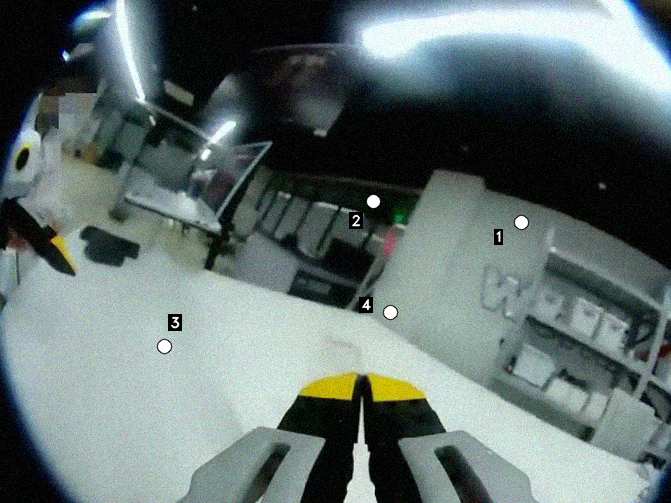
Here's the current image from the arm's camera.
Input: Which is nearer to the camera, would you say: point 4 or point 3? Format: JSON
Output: {"answer": "point 3"}
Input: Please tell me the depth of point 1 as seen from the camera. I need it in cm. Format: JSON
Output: {"answer_cm": 217}
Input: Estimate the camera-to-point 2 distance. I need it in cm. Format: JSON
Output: {"answer_cm": 407}
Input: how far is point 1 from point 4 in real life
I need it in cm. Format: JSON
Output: {"answer_cm": 200}
